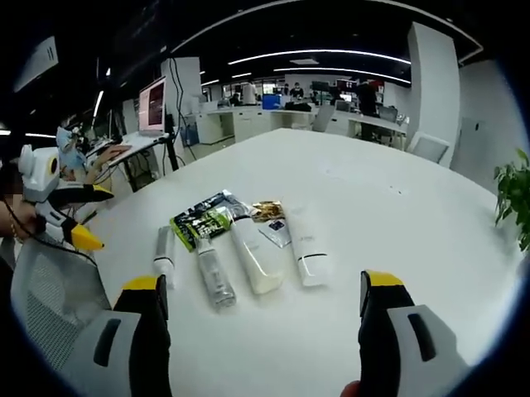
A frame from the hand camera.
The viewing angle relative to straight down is 57 degrees.
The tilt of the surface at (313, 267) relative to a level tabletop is 5 degrees.
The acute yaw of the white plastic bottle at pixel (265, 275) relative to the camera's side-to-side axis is 69 degrees.
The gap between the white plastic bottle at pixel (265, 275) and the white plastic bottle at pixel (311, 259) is 23mm.
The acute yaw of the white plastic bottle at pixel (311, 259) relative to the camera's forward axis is 1 degree.
